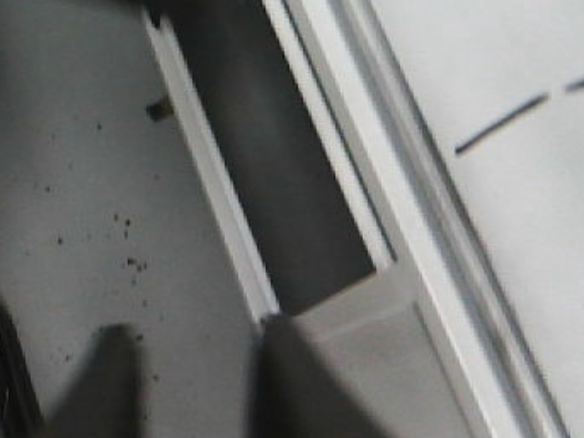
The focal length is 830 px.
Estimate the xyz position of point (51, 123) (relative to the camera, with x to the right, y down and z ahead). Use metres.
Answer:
(-0.351, -0.139, 1.189)

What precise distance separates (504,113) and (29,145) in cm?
99.7

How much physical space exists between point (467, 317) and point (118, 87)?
950 millimetres

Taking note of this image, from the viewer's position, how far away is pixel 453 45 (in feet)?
0.98

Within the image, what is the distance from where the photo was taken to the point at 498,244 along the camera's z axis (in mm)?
317

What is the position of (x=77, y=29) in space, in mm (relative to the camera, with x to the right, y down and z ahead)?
(-327, -288, 1234)

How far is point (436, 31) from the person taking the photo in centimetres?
30.8

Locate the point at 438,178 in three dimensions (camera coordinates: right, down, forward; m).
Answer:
(0.058, -0.016, 0.338)

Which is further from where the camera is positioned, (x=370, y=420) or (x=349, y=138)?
(x=349, y=138)

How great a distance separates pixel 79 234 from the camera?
1157 mm

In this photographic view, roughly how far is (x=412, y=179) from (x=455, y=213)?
0.05 m

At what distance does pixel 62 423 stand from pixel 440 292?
30.2cm

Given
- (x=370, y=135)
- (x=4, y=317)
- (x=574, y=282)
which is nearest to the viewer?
(x=574, y=282)

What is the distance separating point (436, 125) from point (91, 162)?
92.8 centimetres

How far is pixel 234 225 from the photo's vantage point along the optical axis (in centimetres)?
71.2

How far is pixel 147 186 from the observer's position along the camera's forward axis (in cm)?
119.8

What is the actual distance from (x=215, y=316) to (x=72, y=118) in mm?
357

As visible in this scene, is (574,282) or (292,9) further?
(292,9)

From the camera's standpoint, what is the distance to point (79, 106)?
120.5cm

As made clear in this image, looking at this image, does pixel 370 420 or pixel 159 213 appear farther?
pixel 159 213

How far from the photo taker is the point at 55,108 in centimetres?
119.6

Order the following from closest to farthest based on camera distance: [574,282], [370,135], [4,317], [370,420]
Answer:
1. [370,420]
2. [574,282]
3. [370,135]
4. [4,317]

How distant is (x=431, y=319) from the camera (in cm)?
38.2
